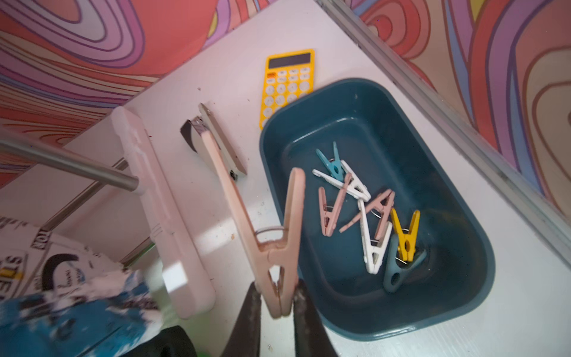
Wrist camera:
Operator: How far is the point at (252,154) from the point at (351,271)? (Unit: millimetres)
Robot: 214mm
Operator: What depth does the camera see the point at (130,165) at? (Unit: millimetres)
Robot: 338mm
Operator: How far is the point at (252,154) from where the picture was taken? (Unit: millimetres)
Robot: 333mm
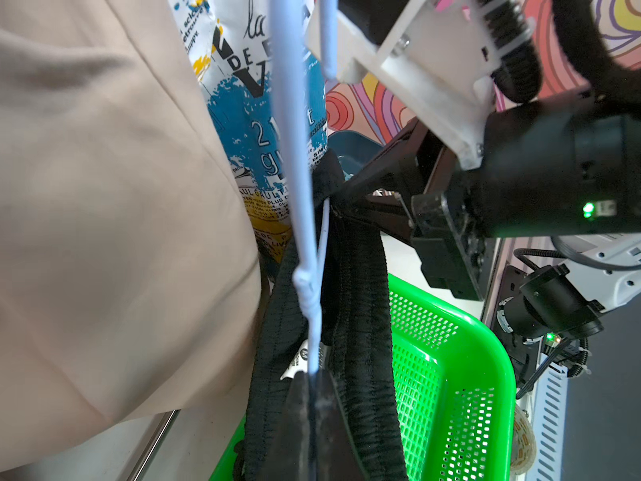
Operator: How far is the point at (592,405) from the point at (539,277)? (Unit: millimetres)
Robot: 213mm
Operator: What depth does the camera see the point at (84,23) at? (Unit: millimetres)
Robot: 81mm
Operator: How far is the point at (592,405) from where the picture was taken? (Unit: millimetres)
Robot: 413mm
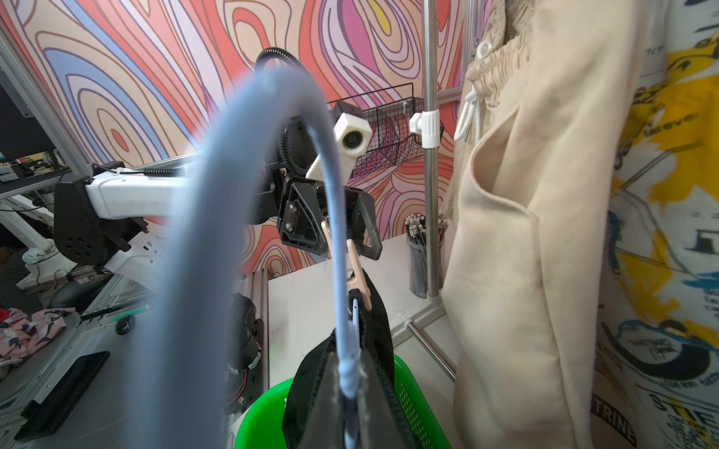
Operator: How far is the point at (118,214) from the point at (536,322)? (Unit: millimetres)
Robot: 473mm
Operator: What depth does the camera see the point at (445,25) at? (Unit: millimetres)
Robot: 687mm
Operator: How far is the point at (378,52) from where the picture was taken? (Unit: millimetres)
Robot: 666mm
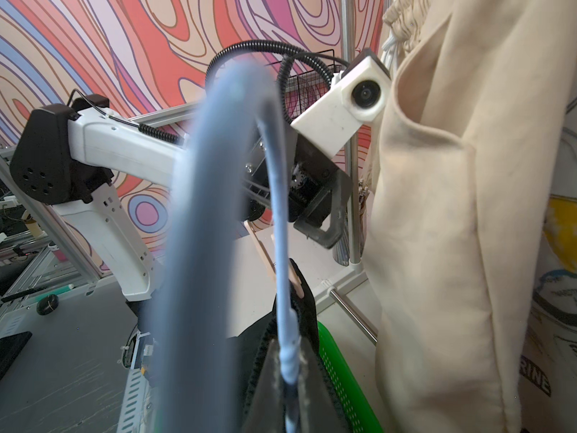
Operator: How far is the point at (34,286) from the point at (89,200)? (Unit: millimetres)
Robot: 694mm
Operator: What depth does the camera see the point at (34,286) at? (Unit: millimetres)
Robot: 745mm
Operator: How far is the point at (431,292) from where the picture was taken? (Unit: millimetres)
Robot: 141mm
